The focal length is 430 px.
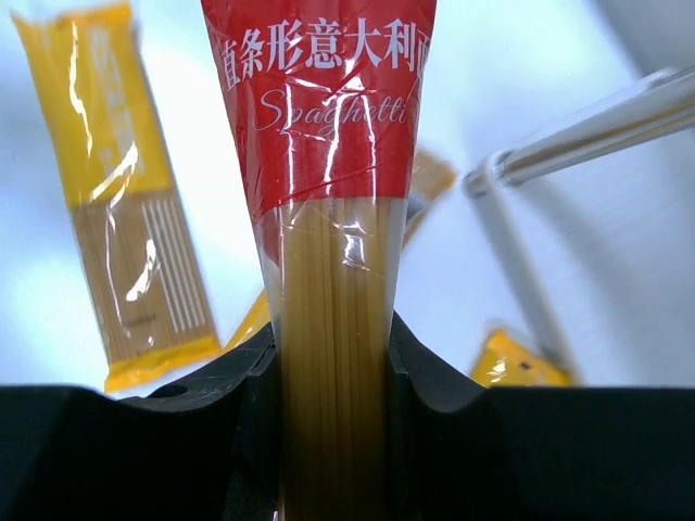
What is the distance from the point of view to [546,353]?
0.42 m

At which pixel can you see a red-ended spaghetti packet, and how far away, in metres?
(327, 109), 0.099 metres

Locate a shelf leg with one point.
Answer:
(586, 135)

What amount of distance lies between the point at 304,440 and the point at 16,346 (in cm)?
36.7

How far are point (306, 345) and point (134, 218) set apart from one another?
29.7cm

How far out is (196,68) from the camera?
0.37 metres

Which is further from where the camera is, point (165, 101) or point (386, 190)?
point (165, 101)

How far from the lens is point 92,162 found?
0.33 meters

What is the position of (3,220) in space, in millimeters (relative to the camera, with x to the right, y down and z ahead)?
(-290, -30, 346)

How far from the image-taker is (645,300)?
370mm

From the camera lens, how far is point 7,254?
34.7 centimetres

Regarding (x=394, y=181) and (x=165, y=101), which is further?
(x=165, y=101)

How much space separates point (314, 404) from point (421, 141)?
339 mm

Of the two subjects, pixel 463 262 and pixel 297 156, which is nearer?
pixel 297 156

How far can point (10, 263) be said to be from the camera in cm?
34.7

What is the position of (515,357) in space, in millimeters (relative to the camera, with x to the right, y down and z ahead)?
(147, 93, 394)

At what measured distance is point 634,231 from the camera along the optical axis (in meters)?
0.37

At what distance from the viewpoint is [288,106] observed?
0.10m

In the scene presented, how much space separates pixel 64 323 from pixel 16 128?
0.17 m
